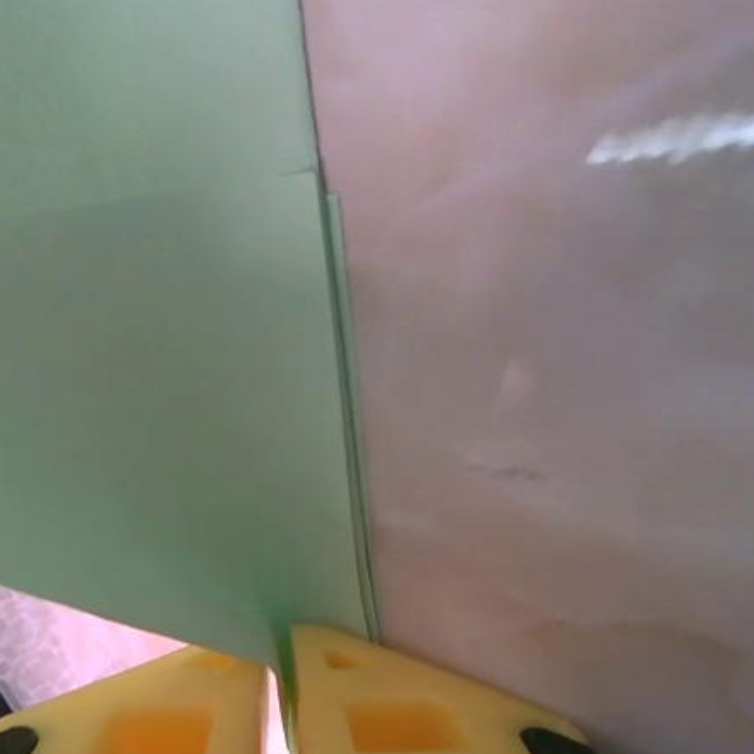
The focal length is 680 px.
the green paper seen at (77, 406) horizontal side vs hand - left
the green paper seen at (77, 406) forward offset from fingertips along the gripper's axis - 11 millimeters
